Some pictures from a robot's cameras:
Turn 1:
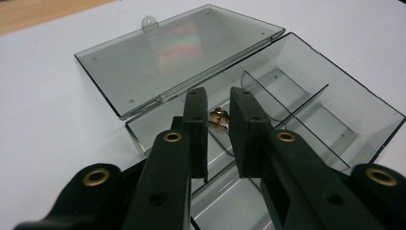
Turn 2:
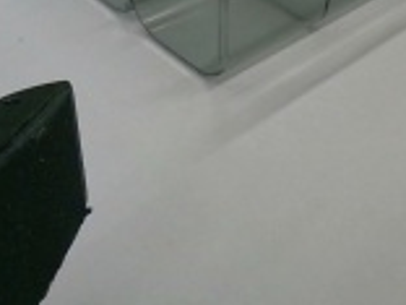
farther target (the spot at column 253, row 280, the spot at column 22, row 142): spot at column 253, row 280
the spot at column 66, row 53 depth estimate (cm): 25
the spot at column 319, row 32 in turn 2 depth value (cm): 26
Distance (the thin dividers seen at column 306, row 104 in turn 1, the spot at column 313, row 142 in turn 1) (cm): 4
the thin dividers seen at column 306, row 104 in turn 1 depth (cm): 21
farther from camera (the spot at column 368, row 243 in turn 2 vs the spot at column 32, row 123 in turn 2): spot at column 368, row 243 in turn 2
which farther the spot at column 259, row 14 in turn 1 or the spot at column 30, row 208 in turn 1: spot at column 259, row 14 in turn 1
